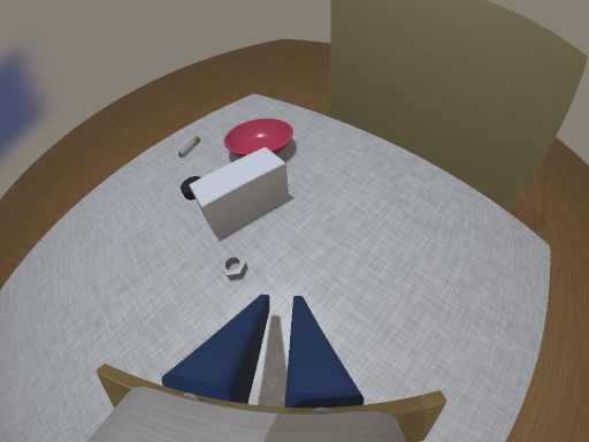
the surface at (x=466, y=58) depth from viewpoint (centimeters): 31.2
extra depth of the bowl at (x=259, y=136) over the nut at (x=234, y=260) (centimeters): 11.7
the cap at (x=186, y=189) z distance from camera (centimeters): 24.4
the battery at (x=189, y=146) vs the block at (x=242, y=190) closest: block
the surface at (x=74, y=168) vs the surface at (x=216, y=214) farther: surface at (x=74, y=168)
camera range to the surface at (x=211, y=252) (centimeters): 20.6
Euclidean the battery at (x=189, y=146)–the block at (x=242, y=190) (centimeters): 18.0
